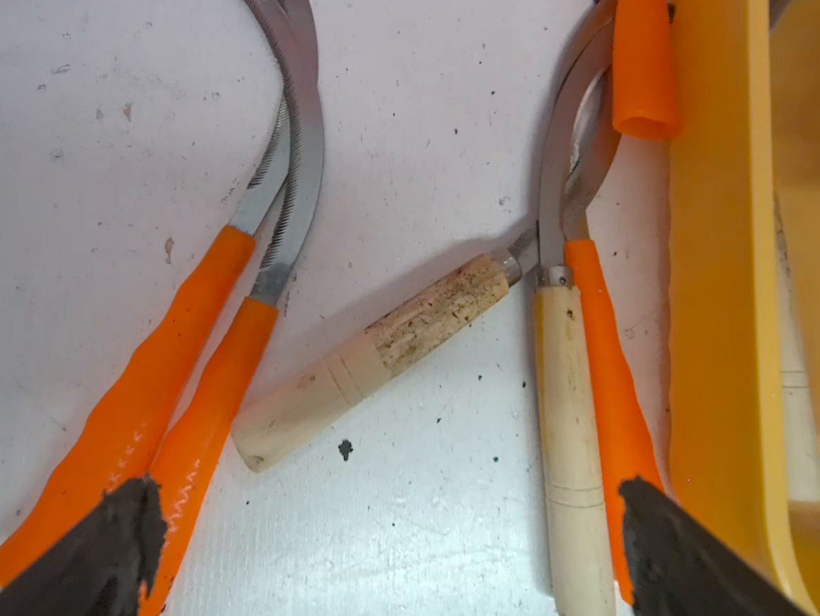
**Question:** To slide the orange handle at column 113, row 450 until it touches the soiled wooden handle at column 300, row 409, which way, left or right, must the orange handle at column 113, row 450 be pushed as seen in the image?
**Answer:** Right

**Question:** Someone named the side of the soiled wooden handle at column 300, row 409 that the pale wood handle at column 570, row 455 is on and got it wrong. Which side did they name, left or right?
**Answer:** Left

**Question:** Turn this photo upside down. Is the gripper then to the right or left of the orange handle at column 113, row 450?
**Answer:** Left

